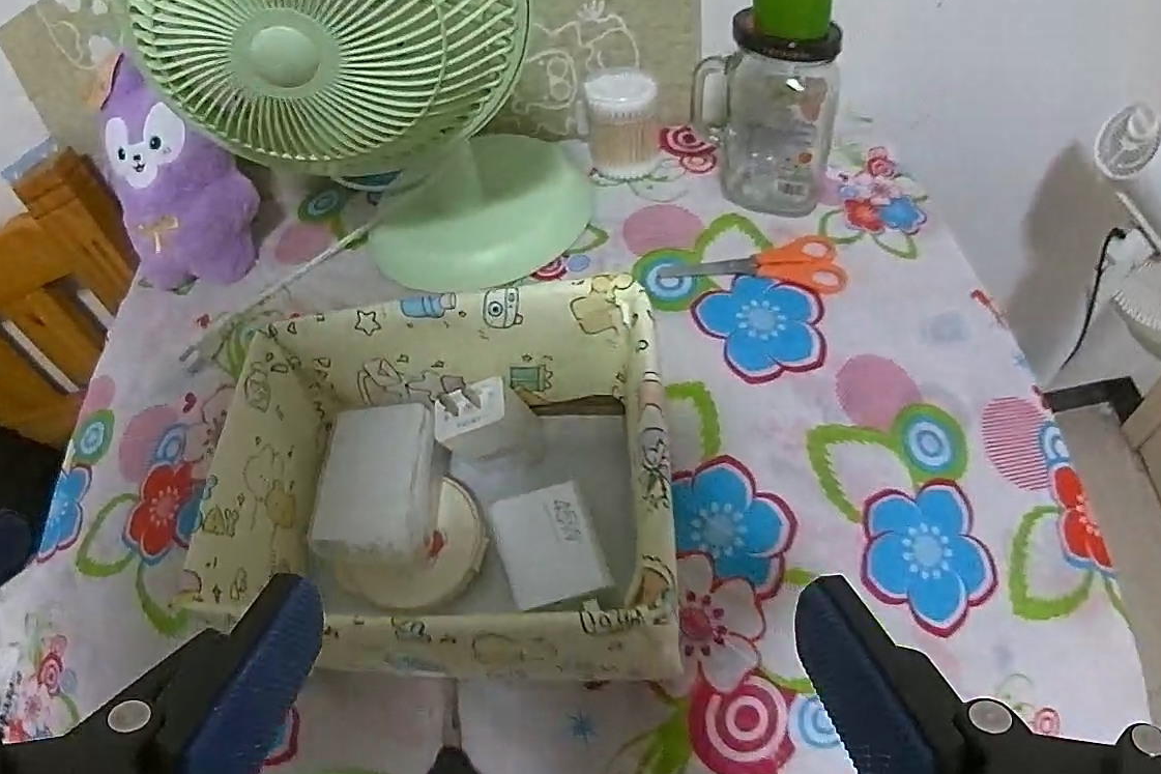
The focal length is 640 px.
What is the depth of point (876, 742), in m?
0.075
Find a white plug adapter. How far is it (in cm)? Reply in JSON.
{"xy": [475, 414], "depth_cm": 30.7}
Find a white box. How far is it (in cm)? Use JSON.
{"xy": [377, 482], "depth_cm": 29.5}
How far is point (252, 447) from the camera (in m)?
0.278
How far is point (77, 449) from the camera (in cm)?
40.7
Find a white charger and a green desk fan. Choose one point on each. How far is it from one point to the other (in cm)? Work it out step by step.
White charger: at (558, 544), depth ≈ 28.3 cm
Green desk fan: at (325, 31), depth ≈ 22.8 cm
Offset across the image ≈ 24.6 cm
Depth offset = 28.3 − 22.8 = 5.5 cm
Distance = √(offset across the image² + depth offset²) = √(24.6² + 5.5²) = 25.2 cm
